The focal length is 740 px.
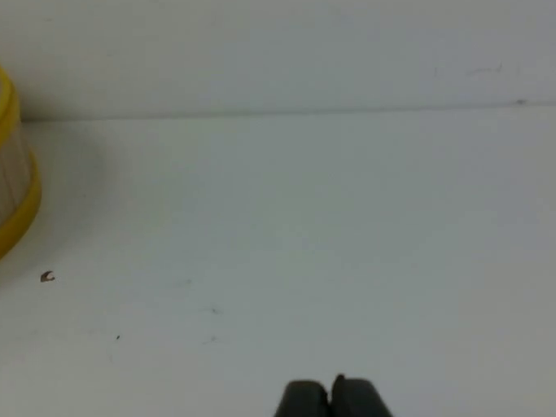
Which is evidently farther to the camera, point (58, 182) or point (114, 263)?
point (58, 182)

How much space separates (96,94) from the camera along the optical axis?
1.933 feet

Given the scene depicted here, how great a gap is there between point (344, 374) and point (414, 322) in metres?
0.05

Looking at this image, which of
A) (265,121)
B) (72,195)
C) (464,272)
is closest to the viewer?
(464,272)

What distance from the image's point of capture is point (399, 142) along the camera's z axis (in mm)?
539

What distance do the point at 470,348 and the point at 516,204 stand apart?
14.0 cm

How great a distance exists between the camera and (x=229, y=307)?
1.261ft

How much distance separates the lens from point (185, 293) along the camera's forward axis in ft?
1.30

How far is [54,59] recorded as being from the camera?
574 mm

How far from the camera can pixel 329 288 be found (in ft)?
1.29

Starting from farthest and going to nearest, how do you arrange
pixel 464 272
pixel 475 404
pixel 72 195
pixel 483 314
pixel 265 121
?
pixel 265 121
pixel 72 195
pixel 464 272
pixel 483 314
pixel 475 404

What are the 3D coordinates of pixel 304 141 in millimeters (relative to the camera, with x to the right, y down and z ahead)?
(20, -50, 549)

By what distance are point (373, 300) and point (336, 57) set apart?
244 millimetres

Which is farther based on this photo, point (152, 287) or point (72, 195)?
point (72, 195)

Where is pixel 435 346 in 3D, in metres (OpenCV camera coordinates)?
(0.075, 0.066, 0.348)

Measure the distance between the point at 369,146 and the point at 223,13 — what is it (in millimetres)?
144

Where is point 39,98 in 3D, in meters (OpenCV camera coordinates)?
(-0.187, -0.086, 0.594)

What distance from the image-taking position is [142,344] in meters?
0.36

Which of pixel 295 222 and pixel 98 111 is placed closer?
pixel 295 222

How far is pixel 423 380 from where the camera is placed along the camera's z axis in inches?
12.95

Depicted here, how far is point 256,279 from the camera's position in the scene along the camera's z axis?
1.327 ft

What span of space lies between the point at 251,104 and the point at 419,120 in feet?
0.43

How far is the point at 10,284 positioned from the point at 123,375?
10.9 cm
